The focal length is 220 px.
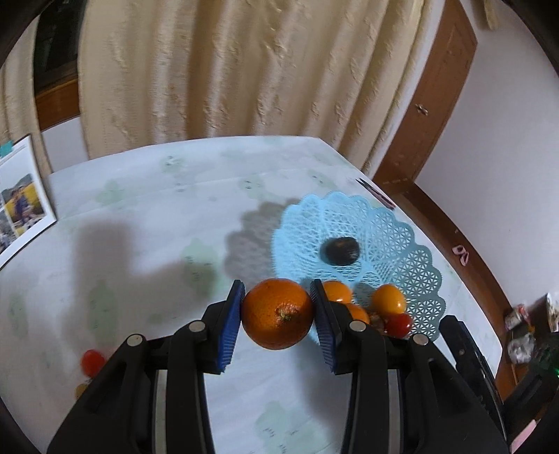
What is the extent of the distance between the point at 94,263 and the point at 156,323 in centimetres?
11.0

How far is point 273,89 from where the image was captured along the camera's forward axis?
508 mm

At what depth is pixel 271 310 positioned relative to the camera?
9.7 centimetres

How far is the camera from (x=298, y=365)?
0.17 metres

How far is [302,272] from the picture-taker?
233 mm

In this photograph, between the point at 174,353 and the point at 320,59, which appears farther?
the point at 320,59

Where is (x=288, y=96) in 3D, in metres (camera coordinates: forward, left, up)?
(0.650, -0.038, 0.471)

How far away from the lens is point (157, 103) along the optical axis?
37.4 centimetres

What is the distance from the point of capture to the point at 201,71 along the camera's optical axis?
41.5 centimetres

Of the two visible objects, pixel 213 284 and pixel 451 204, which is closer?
pixel 213 284

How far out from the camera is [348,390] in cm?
15.7

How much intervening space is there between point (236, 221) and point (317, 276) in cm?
12.2

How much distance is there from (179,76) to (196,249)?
1.711ft

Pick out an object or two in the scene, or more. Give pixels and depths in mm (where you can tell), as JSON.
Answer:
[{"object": "light blue lattice basket", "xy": [395, 241], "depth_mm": 267}, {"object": "photo calendar", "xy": [21, 203]}, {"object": "small tan fruit", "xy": [81, 389]}]

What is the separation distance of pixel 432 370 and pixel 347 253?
0.20 metres

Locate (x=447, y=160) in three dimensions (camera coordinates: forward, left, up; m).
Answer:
(1.668, -1.811, 0.750)

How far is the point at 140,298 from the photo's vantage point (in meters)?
0.17

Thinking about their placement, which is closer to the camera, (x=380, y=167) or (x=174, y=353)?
(x=174, y=353)
